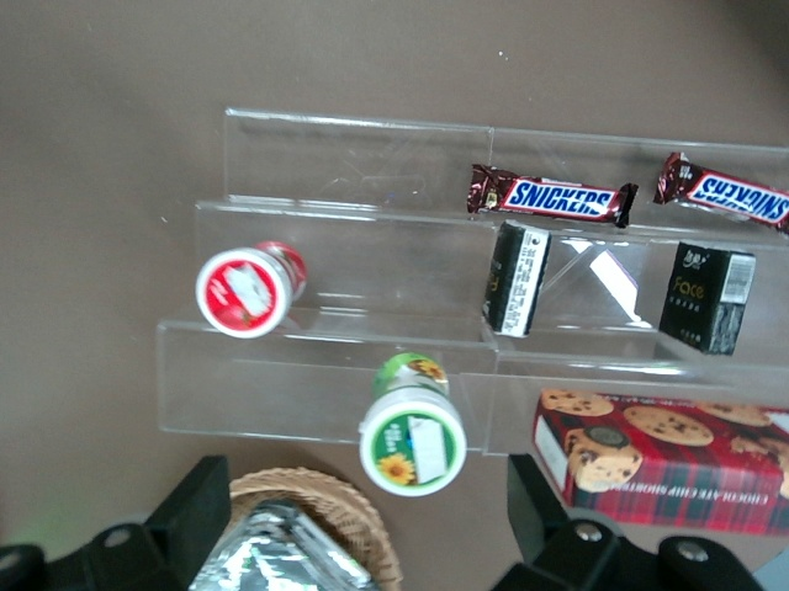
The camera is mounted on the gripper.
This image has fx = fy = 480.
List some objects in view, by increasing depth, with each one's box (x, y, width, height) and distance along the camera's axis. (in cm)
- red cookie box: [534, 389, 255, 145], 24.7 cm
- red and white bottle: [196, 241, 111, 98], 29.2 cm
- small black box: [483, 220, 67, 117], 32.0 cm
- small black box: [660, 243, 96, 112], 33.3 cm
- Snickers bar: [653, 153, 136, 81], 40.8 cm
- Snickers bar: [467, 164, 170, 64], 41.0 cm
- clear acrylic display stand: [158, 110, 631, 344], 42.7 cm
- silver foil bag: [190, 500, 188, 91], 43.8 cm
- wicker basket: [228, 468, 174, 123], 48.8 cm

